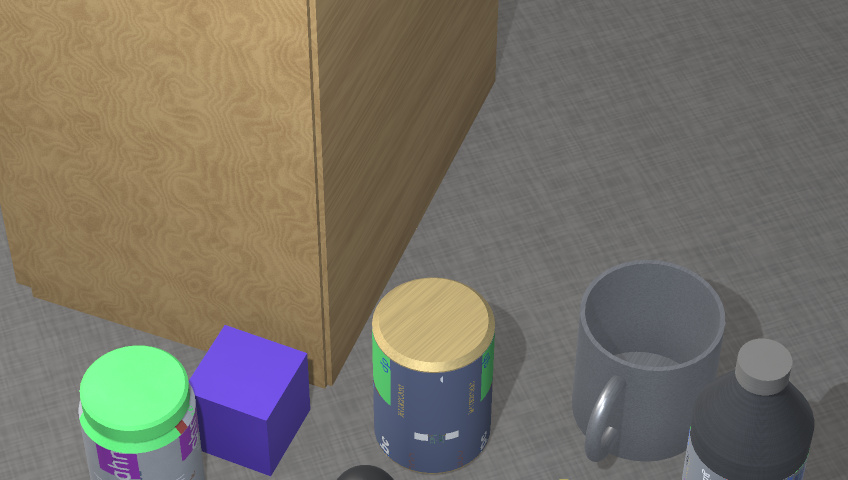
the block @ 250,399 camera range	1.31 m
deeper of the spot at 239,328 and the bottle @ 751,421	The spot at 239,328
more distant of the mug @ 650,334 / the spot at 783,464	The mug @ 650,334
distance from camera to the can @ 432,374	1.27 m
